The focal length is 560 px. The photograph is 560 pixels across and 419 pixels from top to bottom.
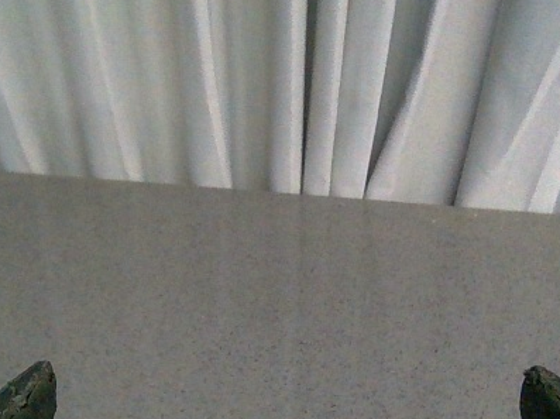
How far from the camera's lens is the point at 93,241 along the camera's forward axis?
591mm

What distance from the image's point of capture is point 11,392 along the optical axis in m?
0.081

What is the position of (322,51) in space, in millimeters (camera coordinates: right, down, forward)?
(42, -160, 588)

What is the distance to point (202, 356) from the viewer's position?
0.433 meters

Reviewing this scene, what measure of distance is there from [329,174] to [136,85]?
257 mm

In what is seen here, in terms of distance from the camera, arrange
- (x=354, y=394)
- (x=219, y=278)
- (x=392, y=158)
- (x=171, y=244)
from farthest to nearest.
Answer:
(x=392, y=158), (x=171, y=244), (x=219, y=278), (x=354, y=394)

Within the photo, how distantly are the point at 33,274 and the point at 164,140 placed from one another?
251 mm

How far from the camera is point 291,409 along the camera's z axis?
38.6 centimetres

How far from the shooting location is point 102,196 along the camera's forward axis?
2.246 feet

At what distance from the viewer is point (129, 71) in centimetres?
67.0

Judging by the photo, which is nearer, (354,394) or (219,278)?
(354,394)

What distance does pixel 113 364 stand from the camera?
0.423m

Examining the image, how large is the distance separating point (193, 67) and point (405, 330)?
1.187 feet

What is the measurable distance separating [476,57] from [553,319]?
269 millimetres

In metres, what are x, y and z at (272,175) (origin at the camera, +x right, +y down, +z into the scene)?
(-0.009, -0.040, 0.691)

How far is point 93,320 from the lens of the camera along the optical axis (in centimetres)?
47.1

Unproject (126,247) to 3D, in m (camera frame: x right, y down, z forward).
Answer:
(-0.161, 0.040, 0.580)

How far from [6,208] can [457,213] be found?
52.8 cm

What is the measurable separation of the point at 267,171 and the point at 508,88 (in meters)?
0.280

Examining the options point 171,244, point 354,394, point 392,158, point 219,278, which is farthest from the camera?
point 392,158

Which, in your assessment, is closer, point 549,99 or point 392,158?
point 549,99

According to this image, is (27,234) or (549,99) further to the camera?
(27,234)

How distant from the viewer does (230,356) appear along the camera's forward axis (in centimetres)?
43.4
